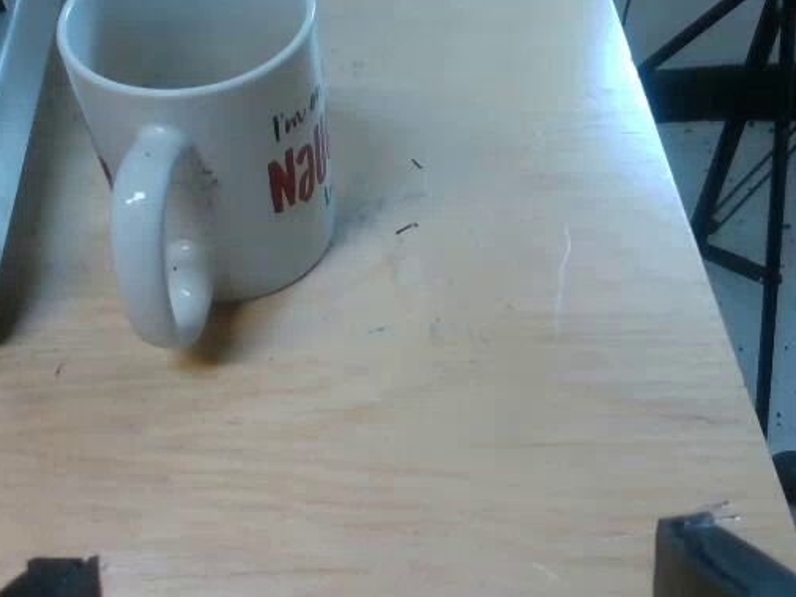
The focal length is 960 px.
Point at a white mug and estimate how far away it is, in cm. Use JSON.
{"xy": [218, 144], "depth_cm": 29.9}
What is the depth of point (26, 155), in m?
0.415
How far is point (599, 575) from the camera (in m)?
0.294
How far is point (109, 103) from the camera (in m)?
0.293
